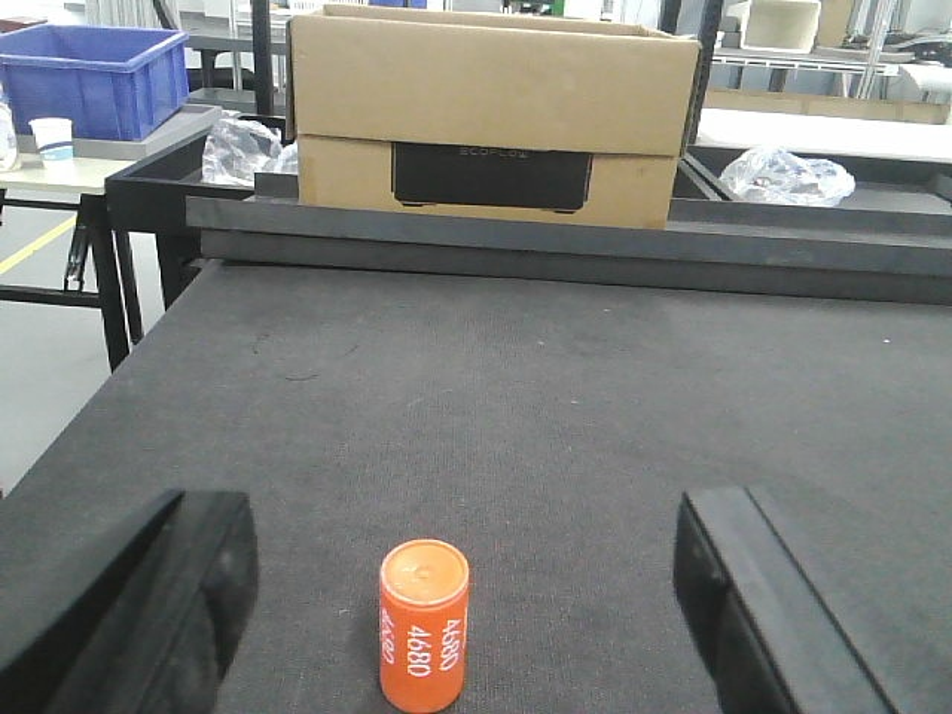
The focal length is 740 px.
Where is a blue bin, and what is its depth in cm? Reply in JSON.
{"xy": [89, 73], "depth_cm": 133.2}
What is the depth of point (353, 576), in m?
0.467
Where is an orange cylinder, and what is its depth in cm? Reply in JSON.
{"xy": [426, 624], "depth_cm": 35.5}
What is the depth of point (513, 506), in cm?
53.7
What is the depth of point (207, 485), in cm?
54.0
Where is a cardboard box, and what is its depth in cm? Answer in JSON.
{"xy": [491, 112], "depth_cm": 84.1}
